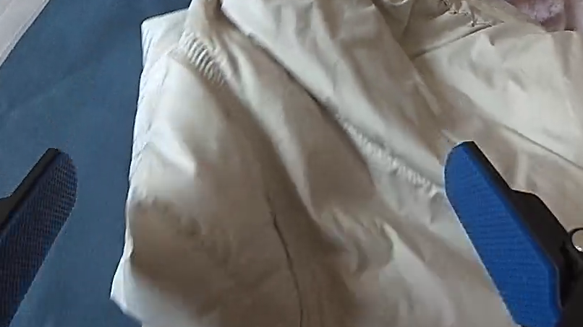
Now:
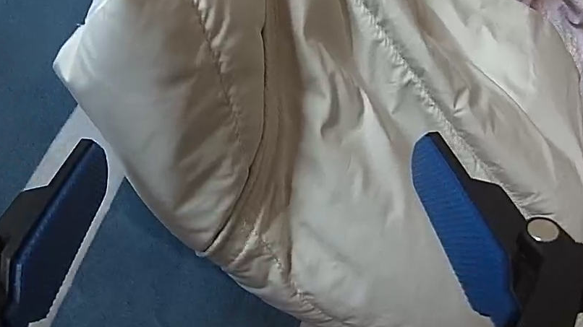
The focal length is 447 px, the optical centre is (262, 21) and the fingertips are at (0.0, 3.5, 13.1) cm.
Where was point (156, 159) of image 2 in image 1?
out of view
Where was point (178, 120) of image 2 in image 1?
out of view
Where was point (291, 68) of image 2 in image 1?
[314, 238]
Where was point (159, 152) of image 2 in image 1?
out of view
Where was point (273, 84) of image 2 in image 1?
[300, 261]
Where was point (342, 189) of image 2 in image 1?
[391, 318]
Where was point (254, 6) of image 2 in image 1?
[254, 216]
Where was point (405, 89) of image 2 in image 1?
[434, 202]
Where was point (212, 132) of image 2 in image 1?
out of view
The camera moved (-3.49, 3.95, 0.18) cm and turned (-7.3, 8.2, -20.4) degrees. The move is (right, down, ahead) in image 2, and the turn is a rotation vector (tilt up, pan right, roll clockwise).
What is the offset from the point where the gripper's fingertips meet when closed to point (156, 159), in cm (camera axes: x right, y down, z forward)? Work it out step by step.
In image 1: out of view, so can't triangulate
Estimated depth ~ 11.4 cm
Right of the camera ~ -2.9 cm
Down from the camera ~ 3.7 cm
Offset = (right, down, depth) - fingertips = (-2.9, 3.7, 11.4) - (0.0, 3.5, 13.1) = (-2.9, 0.2, -1.7) cm
Would closing now pinch that exact spot? maybe
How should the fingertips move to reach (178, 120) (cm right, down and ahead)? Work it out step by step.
In image 1: out of view, so can't triangulate
Estimated depth ~ 11.4 cm
Right of the camera = (x - centre x) * depth / focal length = (178 - 262) * 11.4 / 447 = -2.1 cm
Down from the camera = (y - centre y) * depth / focal length = (120 - 21) * 11.4 / 447 = 2.5 cm
Offset = (right, down, depth) - fingertips = (-2.1, 2.5, 11.4) - (0.0, 3.5, 13.1) = (-2.1, -1.0, -1.7) cm
Would closing now pinch that exact spot? maybe
